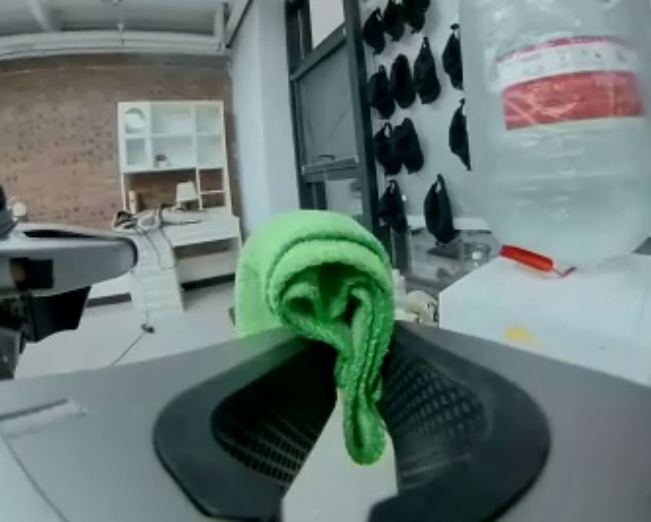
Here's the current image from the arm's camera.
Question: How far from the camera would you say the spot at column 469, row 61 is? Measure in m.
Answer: 0.33

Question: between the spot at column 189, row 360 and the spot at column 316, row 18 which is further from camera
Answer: spot at column 316, row 18

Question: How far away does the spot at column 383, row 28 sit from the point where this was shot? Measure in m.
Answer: 1.13

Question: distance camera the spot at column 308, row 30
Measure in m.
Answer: 1.85

